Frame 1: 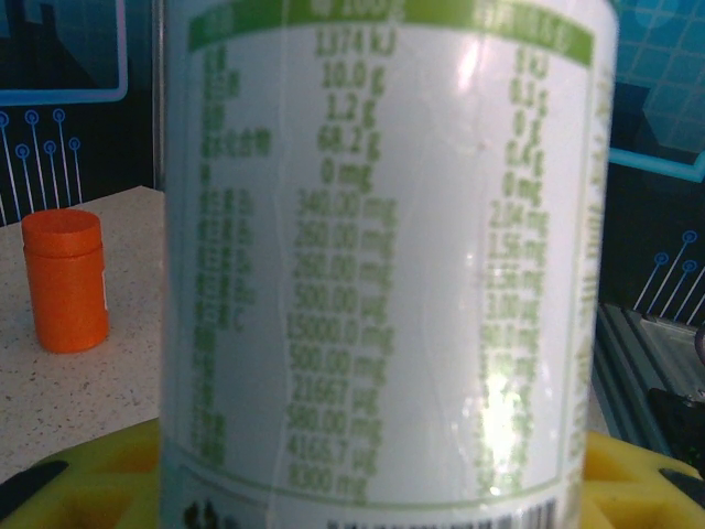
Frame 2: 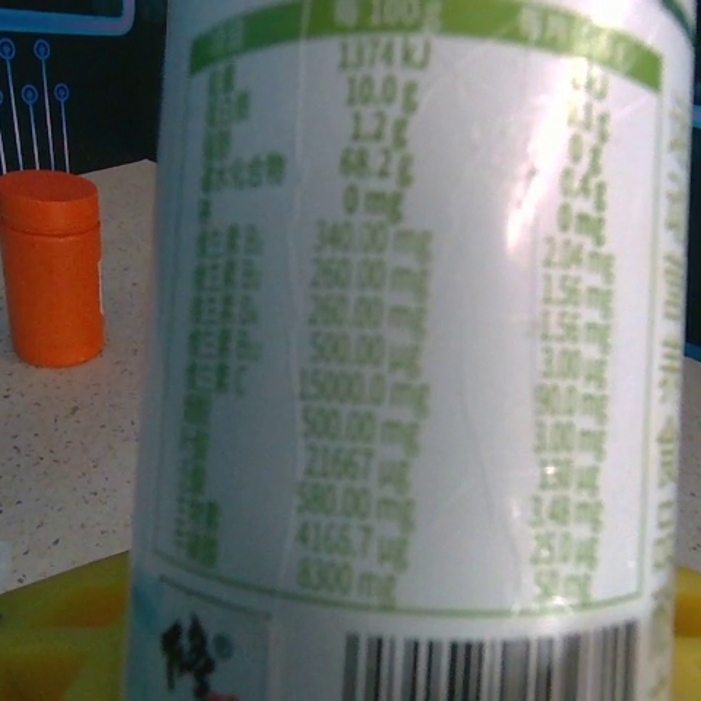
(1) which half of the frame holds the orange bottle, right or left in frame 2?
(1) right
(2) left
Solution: (2) left
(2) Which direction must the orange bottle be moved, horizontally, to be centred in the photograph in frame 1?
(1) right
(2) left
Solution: (1) right
